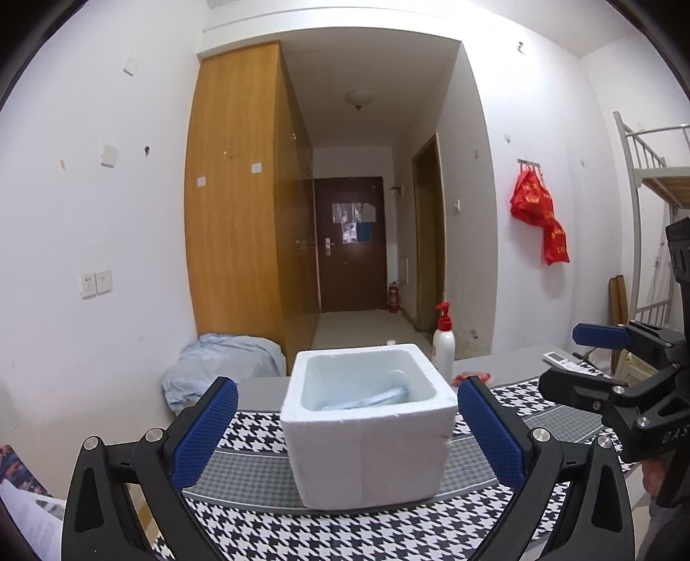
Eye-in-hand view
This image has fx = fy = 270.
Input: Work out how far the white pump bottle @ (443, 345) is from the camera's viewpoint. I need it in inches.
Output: 18.7
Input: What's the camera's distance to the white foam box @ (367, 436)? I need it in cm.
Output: 23.2
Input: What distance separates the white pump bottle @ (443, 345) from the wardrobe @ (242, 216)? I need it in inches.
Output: 52.0
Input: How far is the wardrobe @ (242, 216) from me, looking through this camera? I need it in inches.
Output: 54.3
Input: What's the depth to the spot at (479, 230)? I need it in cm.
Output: 154.4
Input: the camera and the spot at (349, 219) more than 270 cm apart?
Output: yep
